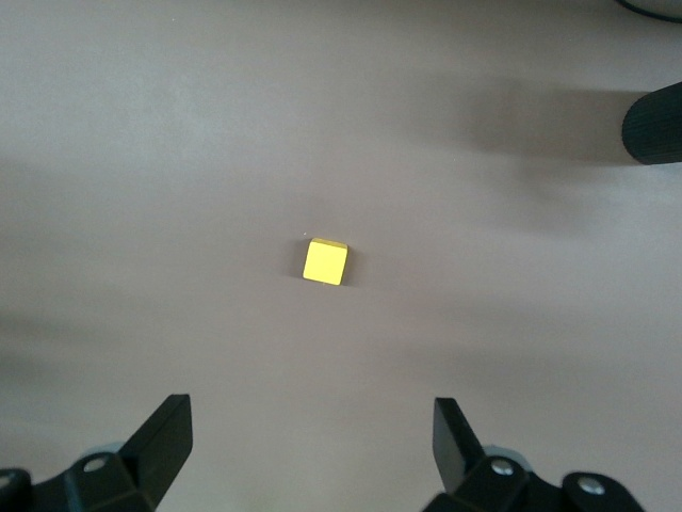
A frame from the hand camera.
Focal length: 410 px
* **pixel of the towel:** Not in the image.
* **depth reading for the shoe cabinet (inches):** Can't see any shoe cabinet.
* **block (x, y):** 325,264
